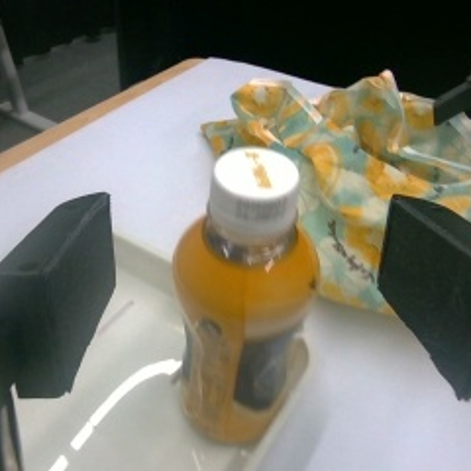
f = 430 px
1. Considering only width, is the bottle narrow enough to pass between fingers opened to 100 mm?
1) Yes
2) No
1)
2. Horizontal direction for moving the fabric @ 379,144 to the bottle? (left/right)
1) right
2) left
2)
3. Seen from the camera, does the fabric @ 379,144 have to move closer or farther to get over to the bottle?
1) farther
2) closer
2)
